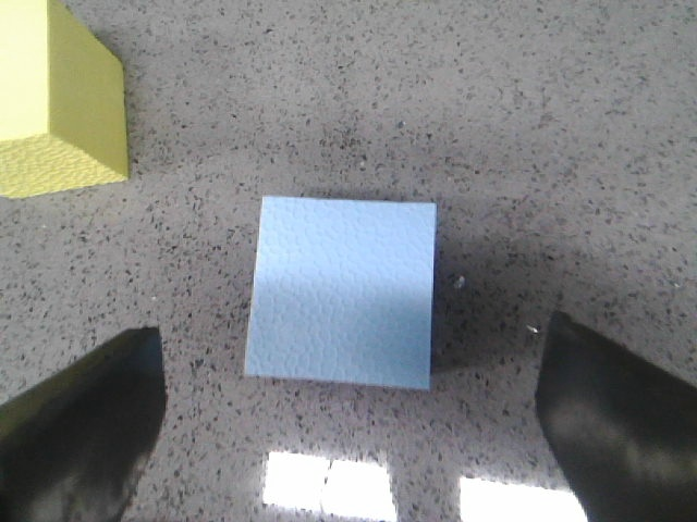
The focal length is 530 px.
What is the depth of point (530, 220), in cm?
23.5
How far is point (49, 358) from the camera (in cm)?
24.6
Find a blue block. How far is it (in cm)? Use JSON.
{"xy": [342, 301], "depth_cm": 17.4}
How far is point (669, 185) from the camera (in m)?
0.231
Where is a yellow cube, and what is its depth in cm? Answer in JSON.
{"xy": [61, 84], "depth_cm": 21.4}
